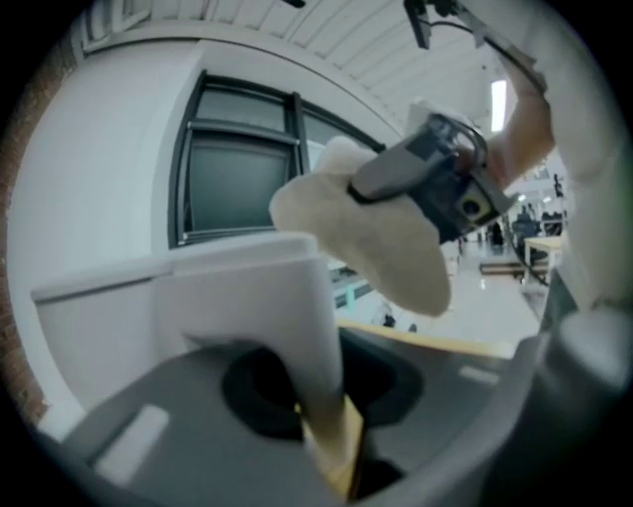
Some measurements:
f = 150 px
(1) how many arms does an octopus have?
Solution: eight
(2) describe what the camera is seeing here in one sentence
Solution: A fisheye wrist view of a bright white indoor space, with a hand-held gripper device holding a cream-coloured soft-looking item in front of a dark-framed window.
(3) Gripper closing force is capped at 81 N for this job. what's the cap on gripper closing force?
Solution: 81 N
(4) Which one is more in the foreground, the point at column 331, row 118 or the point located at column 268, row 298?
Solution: the point located at column 268, row 298
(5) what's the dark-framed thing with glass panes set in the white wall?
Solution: It's a window.
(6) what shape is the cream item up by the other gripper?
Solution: rounded, irregular and lobed
